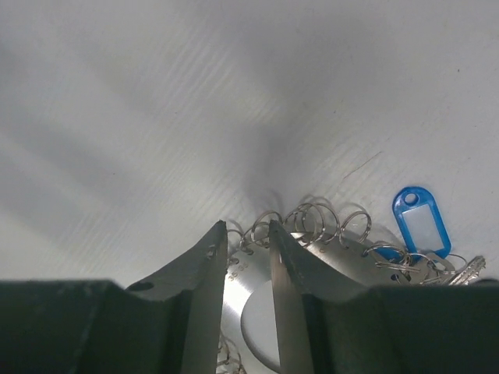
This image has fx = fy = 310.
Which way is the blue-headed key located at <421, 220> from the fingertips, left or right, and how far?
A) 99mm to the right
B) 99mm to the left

A) 99mm to the right

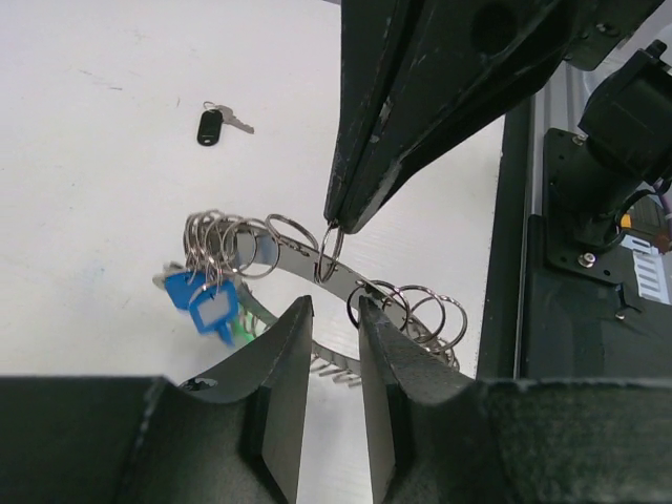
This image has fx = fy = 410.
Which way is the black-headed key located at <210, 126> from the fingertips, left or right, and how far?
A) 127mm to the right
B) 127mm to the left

B) 127mm to the left

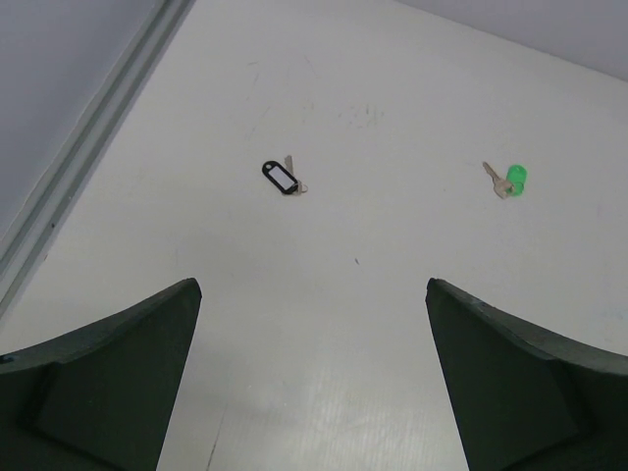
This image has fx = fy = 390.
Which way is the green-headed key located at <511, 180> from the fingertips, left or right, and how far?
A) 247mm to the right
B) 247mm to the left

A) 247mm to the right

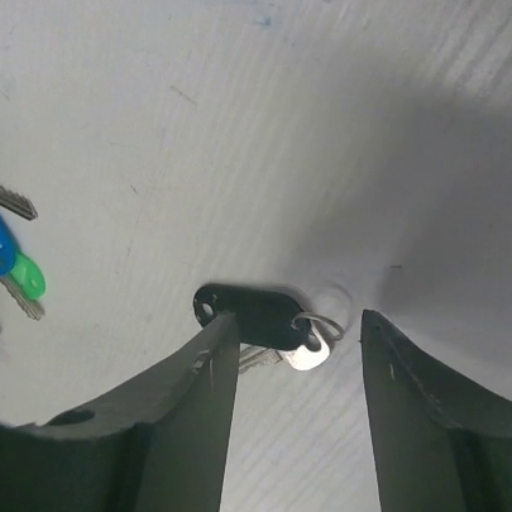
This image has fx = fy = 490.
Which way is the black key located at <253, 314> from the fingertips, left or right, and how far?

16mm to the left

